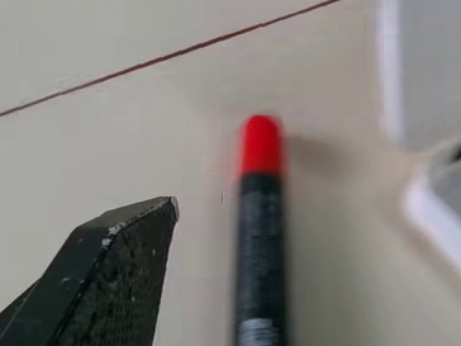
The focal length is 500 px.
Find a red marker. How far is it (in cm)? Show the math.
Location: (256, 292)
Edges: (234, 297), (286, 297)
Apparent span = 286 - 234 = 52 px
Physical span ≈ 1.7 cm
Depth = focal length · physical span / apparent span = 500 · 1.7 / 52 = 16.3 cm
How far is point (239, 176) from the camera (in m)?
0.192
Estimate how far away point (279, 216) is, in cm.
18.2
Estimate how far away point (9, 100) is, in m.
0.217
